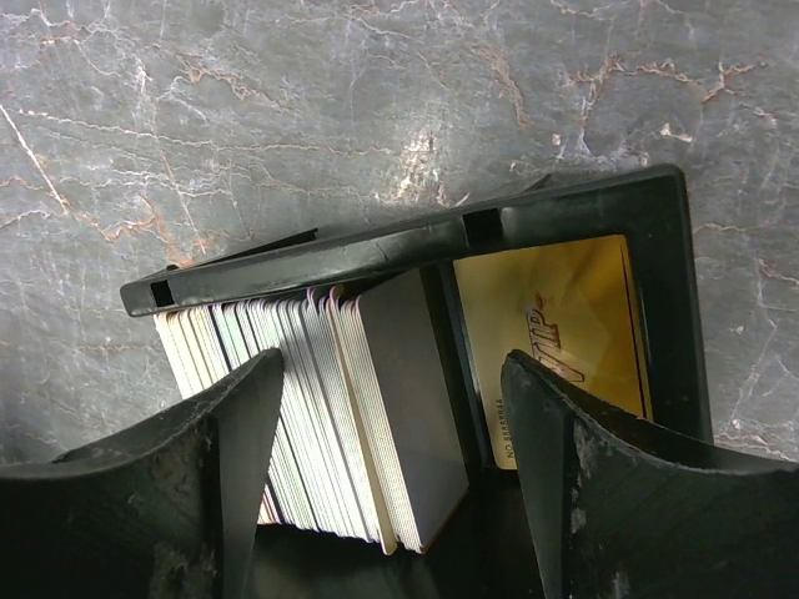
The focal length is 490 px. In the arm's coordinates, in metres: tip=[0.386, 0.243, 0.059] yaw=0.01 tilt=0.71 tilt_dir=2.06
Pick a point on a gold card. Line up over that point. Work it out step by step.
Gold card: pixel (556, 302)
Going straight down, the gripper lands at: (390, 358)
Error right in the picture ≈ 0.045 m
Error up in the picture ≈ 0.013 m
Picture right, in the arm's axes = (cos(yaw), sin(yaw)) = (cos(0.01), sin(0.01)) = (1.000, 0.010)
Picture up, in the arm's axes = (-sin(yaw), cos(yaw)) = (-0.010, 1.000)
Move = error right · picture right + error up · picture up = 0.045 · (1.000, 0.010) + 0.013 · (-0.010, 1.000) = (0.045, 0.013) m
Target = tip + move = (0.386, 0.243) + (0.045, 0.013) = (0.431, 0.256) m
Length of the move = √(0.045² + 0.013²) = 0.047 m
Lined up before moving (within 0.02 m)? 0.047 ≥ 0.02, so no
